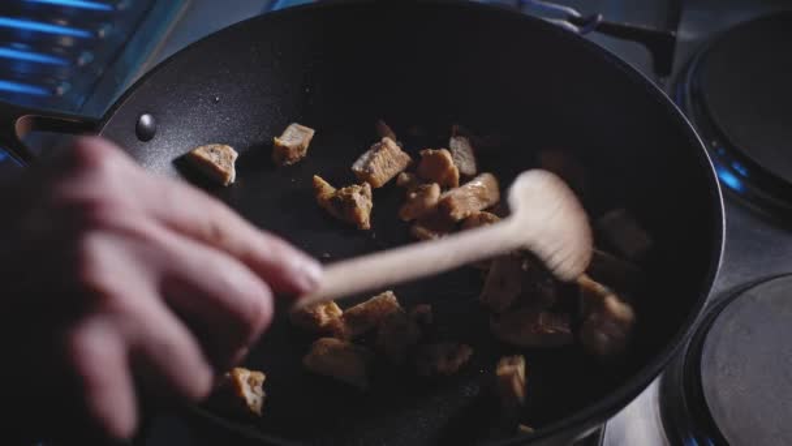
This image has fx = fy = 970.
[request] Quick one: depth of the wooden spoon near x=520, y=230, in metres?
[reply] about 0.463m
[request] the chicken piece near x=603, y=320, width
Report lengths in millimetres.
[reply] about 28mm
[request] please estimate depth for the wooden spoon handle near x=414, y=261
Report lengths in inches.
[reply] about 15.9in
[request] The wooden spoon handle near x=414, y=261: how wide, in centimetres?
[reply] about 1.4cm
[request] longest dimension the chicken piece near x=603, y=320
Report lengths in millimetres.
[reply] about 41mm
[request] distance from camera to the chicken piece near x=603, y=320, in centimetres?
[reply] about 48.3cm
